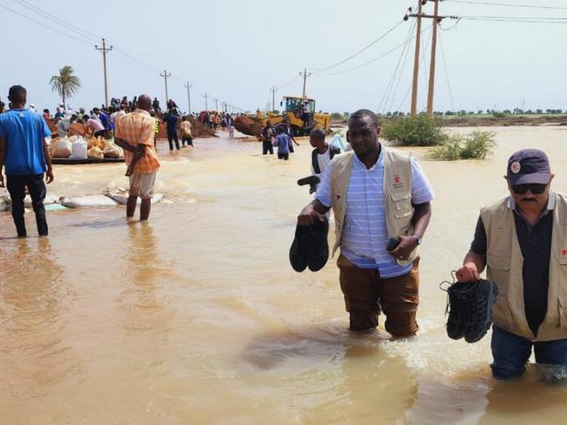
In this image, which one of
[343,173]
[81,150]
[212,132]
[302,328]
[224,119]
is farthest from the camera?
[224,119]

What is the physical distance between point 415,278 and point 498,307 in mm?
662

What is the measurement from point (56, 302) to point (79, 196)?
5.17 m

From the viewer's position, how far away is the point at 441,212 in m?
8.45

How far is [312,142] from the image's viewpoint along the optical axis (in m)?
6.30

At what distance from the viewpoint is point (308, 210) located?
3287 millimetres

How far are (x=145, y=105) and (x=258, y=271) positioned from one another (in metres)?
3.07

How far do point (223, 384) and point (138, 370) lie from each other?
0.51 m

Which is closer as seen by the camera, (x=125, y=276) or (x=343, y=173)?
(x=343, y=173)

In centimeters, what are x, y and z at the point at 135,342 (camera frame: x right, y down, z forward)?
(-92, 81, 368)

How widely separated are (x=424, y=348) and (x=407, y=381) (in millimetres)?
464

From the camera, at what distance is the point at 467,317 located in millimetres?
2684

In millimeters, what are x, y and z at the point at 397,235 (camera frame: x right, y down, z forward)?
(628, 125, 3204)

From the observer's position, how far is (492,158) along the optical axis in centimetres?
1756

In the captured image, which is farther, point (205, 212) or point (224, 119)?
point (224, 119)

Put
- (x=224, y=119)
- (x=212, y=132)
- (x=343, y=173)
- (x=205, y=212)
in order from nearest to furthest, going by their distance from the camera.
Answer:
(x=343, y=173) < (x=205, y=212) < (x=212, y=132) < (x=224, y=119)

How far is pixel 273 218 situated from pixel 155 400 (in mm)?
5596

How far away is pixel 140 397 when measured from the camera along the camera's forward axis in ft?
9.70

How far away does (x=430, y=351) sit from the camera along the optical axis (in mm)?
3525

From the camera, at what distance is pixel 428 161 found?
17193 millimetres

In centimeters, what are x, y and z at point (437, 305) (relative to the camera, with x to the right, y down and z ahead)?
(118, 72, 448)

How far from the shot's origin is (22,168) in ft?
20.5
